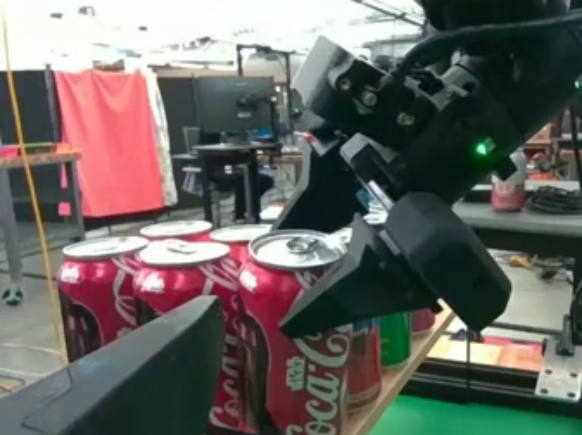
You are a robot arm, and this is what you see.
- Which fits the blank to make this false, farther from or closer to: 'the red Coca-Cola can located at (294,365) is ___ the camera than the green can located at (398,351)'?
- farther from
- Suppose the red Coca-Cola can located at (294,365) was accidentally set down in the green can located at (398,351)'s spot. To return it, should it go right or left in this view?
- left
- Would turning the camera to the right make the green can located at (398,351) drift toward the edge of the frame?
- no
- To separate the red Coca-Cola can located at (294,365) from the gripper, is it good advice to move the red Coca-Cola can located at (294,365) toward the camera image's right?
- no
